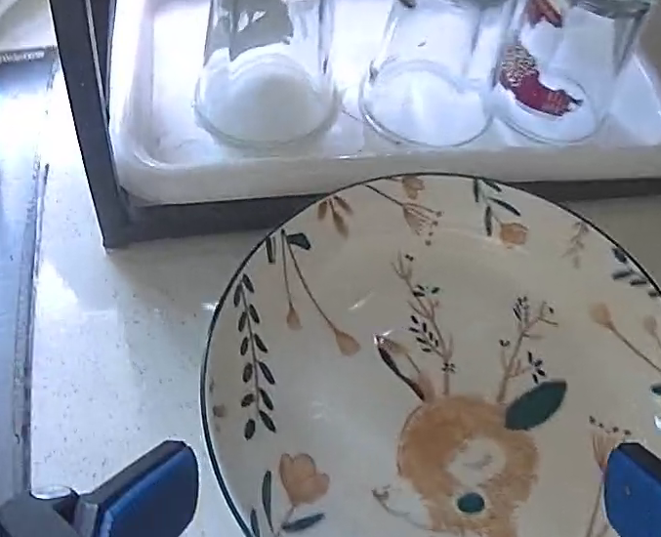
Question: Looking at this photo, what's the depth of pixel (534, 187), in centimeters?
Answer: Pixel (534, 187) lies at roughly 31.8 cm from the camera.

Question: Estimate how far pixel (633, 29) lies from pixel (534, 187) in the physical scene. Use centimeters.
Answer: In the real scene, pixel (534, 187) and pixel (633, 29) are separated by 8.6 cm, point to point.

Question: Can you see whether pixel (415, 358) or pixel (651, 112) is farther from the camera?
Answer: Checking pixel (415, 358) against pixel (651, 112), the farther from the camera turns out to be pixel (651, 112).

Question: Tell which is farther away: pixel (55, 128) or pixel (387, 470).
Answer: From the camera's viewpoint, the farther of pixel (55, 128) and pixel (387, 470) is pixel (55, 128).

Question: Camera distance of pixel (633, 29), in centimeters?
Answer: From the lens, pixel (633, 29) is about 29.3 cm away.

